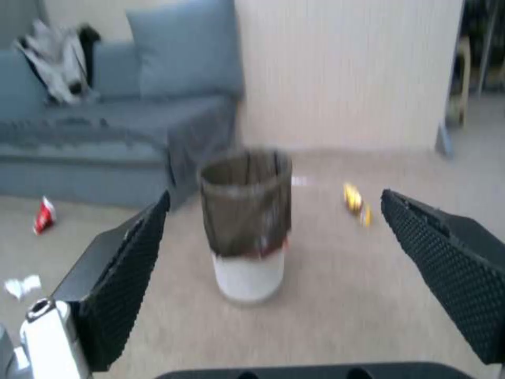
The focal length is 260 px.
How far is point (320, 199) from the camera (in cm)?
111.9
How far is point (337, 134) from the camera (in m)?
1.637
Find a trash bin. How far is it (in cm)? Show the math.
Pixel: (232, 212)
Edge pixels: (204, 226), (290, 226)
Size in the image = 290 - 204 = 86 px
Actual size ≈ 21.1 cm
Distance from the camera = focal length · actual size / size in the image = 260 · 21.1 / 86 = 63.8 cm
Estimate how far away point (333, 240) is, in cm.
88.1
